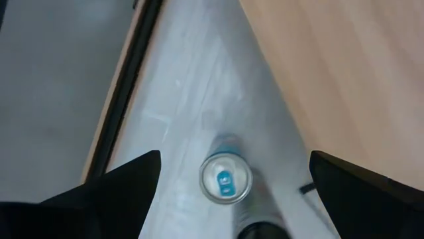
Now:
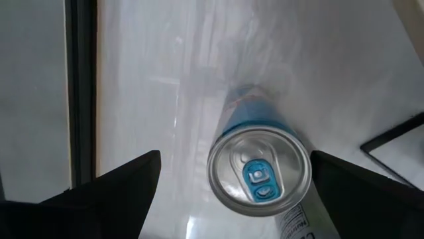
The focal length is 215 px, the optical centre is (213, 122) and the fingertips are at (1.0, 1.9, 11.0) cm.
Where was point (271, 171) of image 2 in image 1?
[231, 179]
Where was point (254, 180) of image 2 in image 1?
[222, 183]
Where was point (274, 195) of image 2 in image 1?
[231, 193]
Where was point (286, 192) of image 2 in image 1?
[237, 193]
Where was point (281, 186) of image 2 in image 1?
[235, 189]
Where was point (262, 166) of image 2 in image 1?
[227, 176]
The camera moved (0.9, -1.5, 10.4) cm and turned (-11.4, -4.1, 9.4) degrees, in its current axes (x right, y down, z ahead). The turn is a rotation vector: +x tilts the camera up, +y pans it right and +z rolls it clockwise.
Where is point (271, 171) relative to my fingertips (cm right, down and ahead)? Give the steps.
In image 1: (231, 179)
Lens distortion: small
With the camera's turn undone = (231, 179) rotated by (11.4, 4.1, -9.4) degrees = (251, 131)
Shift in y = 131 − 171 = -40 px
Pixels from centre = 131 − 122 = 9 px
Depth = (focal length × move down − pixels from centre × move ahead) ÷ shift = (215 × (-1.5) − 9 × 10.4) ÷ (-40) = (-322.5 − 93.6) ÷ (-40) = -416.1 ÷ (-40) = 10.4 cm
Right of the camera = (x − centre x) × depth ÷ focal length = (271 − 213) × 10.4 ÷ 215 = 2.8 cm
Down from the camera = (y − centre y) × depth ÷ focal length = (171 − 122) × 10.4 ÷ 215 = 2.4 cm
From the fingertips = (right, down, depth) − fingertips = (2.8, 2.4, 10.4) − (1.0, 1.9, 11.0) = (1.8, 0.5, -0.6) cm
Is that point where the fingertips would close? yes
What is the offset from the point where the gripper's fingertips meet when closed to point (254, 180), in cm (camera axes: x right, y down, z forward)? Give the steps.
In image 1: (222, 183)
Lens distortion: small
With the camera's turn undone = (222, 183) rotated by (11.4, 4.1, -9.4) degrees = (243, 136)
Shift in y = 136 − 180 = -44 px
Pixels from centre = 136 − 122 = 14 px
Depth = (focal length × move down − pixels from centre × move ahead) ÷ shift = (215 × (-1.5) − 14 × 10.4) ÷ (-44) = (-322.5 − 145.6) ÷ (-44) = -468.1 ÷ (-44) = 10.6 cm
Right of the camera = (x − centre x) × depth ÷ focal length = (254 − 213) × 10.6 ÷ 215 = 2.0 cm
Down from the camera = (y − centre y) × depth ÷ focal length = (180 − 122) × 10.6 ÷ 215 = 2.9 cm
From the fingertips = (right, down, depth) − fingertips = (2.0, 2.9, 10.6) − (1.0, 1.9, 11.0) = (1.0, 1.0, -0.4) cm
Is that point where the fingertips would close? yes
